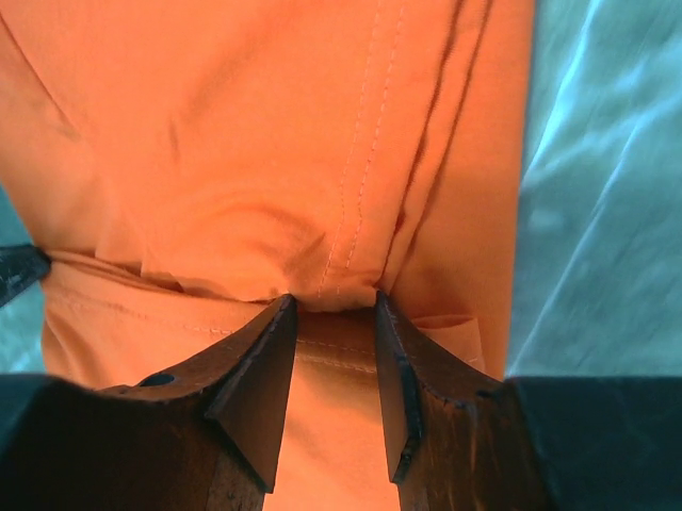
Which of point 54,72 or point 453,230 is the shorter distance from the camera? Point 453,230.
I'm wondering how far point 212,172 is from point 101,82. 5.6 centimetres.
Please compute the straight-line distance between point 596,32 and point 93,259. 20.5 centimetres.
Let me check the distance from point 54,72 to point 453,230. 16.0 centimetres.
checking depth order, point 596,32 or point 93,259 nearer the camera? Point 596,32.
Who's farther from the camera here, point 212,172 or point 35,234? Point 35,234.
